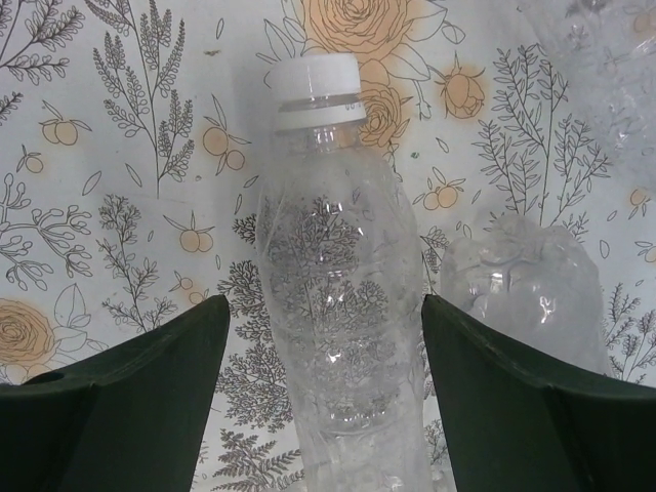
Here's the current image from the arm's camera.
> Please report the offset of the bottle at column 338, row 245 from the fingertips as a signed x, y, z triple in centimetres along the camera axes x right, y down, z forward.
[0.6, -2.1, 1.7]
